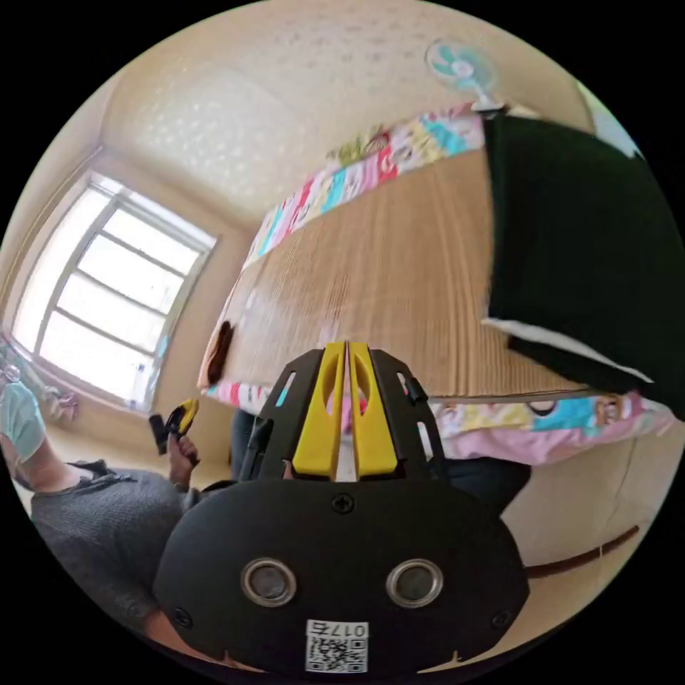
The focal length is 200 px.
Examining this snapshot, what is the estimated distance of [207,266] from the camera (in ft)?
5.530

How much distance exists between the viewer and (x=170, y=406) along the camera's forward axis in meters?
1.461

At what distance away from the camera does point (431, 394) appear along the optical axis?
0.302 metres

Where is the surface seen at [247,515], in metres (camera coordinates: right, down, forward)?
(-0.025, 0.044, 0.039)

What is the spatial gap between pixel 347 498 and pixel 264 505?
23mm

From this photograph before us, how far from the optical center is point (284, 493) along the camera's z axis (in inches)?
1.80

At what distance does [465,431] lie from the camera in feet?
0.803

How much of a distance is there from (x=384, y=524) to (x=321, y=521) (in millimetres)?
16

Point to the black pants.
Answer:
[571, 250]

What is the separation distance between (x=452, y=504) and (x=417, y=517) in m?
0.012

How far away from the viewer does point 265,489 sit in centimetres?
4.6

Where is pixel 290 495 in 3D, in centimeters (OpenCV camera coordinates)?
(-1.4, 4.0, 4.5)

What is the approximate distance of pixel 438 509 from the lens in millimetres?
40

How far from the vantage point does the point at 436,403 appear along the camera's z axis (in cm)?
29.0
